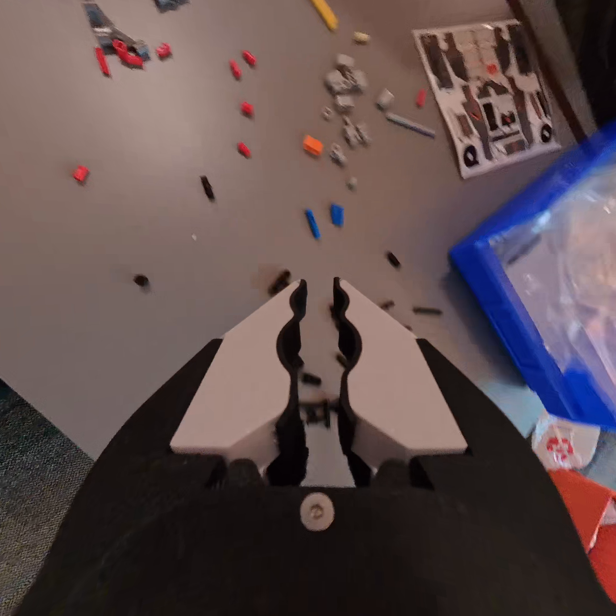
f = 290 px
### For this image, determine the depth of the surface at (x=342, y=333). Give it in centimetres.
10.8 centimetres.

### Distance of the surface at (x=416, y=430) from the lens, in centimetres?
6.6 centimetres.

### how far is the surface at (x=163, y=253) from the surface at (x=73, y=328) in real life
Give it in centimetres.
7.5 centimetres.

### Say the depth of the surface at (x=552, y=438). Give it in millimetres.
1232 millimetres.

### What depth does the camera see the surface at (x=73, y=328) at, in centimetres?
20.0 centimetres.

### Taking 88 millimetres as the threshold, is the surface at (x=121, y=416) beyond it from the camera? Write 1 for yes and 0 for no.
1

